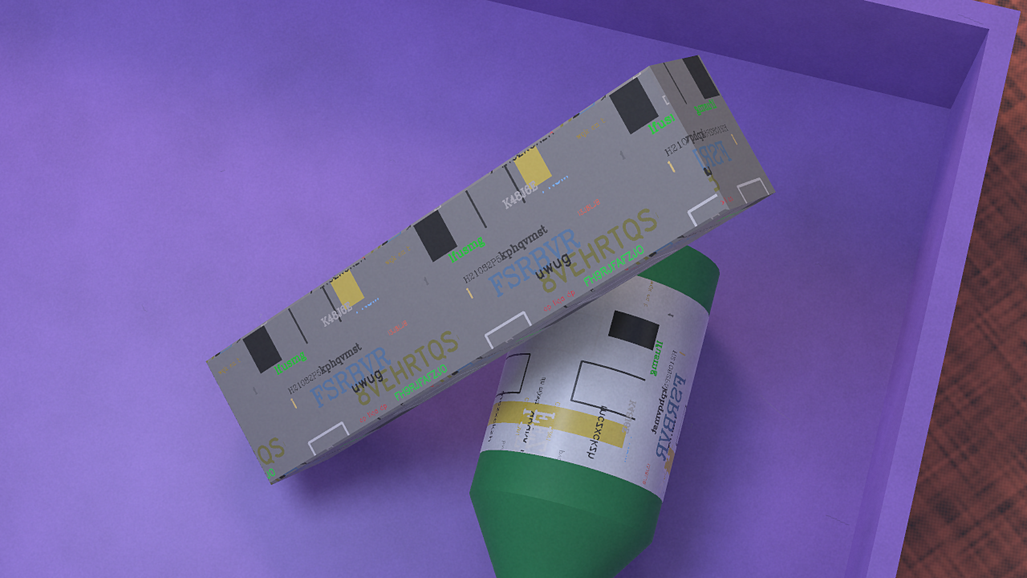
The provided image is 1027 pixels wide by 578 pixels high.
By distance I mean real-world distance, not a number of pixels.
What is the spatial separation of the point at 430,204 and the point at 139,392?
11.8 centimetres

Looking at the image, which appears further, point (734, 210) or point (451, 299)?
point (451, 299)

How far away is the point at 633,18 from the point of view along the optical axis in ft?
2.294

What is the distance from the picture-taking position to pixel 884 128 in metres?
0.700

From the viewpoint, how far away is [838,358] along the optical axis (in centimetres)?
68.0

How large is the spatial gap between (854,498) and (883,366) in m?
0.046

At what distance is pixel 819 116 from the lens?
2.304 ft

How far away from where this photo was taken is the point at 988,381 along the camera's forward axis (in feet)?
2.229

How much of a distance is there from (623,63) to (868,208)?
99mm

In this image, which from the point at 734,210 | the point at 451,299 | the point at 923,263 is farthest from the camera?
the point at 923,263

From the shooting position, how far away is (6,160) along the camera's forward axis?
0.710 metres

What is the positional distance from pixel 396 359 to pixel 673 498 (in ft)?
0.373

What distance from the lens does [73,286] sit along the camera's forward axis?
2.288 ft

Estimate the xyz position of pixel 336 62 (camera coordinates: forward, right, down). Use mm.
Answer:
(715, -62, -80)

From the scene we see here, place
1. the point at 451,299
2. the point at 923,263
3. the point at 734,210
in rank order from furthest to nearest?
1. the point at 923,263
2. the point at 451,299
3. the point at 734,210

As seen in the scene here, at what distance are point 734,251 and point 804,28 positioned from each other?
79mm

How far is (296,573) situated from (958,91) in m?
0.273

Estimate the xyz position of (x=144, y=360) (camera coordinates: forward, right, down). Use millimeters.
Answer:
(689, -125, 24)

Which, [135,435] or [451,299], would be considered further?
[135,435]

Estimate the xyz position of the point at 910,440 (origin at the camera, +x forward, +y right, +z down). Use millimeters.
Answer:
(599, 117, 44)

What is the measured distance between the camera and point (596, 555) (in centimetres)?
61.9

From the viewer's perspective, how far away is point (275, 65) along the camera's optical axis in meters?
0.715
